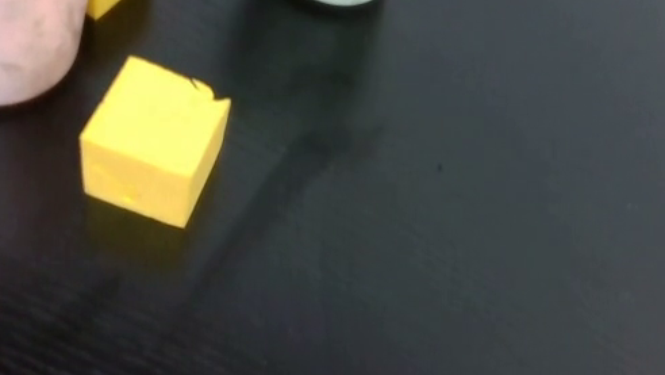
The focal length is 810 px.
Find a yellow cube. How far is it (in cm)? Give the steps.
Location: (153, 137)
Edge pixels: (125, 207), (176, 75)
Apparent size = √((176 - 125)² + (207 - 75)²) = 142 px
True size ≈ 5.1 cm
Depth = focal length · true size / apparent size = 810 · 5.1 / 142 = 29.1 cm
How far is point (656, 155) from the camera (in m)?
0.401
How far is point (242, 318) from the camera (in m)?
0.291
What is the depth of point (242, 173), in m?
0.318
